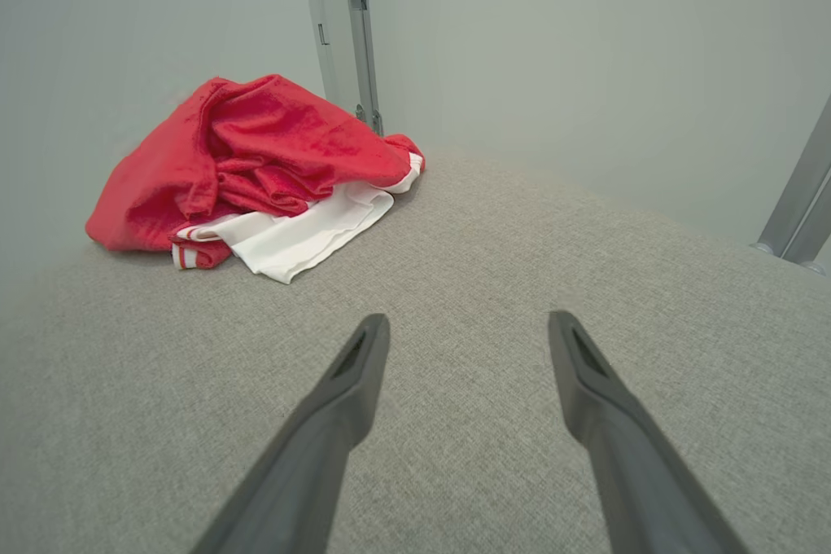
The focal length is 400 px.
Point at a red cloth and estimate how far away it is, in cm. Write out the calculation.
Position in the image: (255, 147)
Edges: (222, 79), (258, 210)
Apparent size = √((258 − 222)² + (210 − 79)²) = 136 px
Real size ≈ 10.6 cm
Distance from the camera = focal length × real size ÷ apparent size = 400 × 10.6 ÷ 136 = 31.2 cm
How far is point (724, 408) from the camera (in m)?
0.182
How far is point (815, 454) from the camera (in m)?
0.164
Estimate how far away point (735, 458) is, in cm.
16.3
